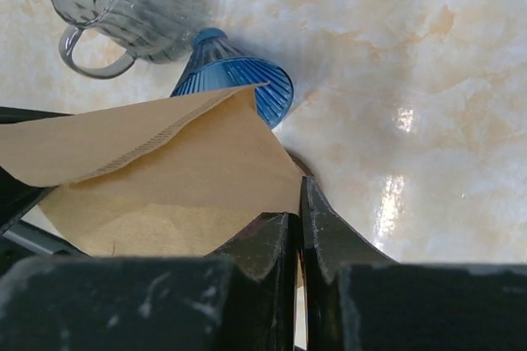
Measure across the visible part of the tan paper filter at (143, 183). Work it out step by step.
True size ~ 10.3 cm
Edges: (44, 199), (290, 160)
Apparent size = sqrt((290 - 44)**2 + (199 - 160)**2) = 249 px
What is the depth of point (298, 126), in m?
0.31
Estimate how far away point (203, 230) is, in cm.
14.8
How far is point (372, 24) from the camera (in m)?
0.29
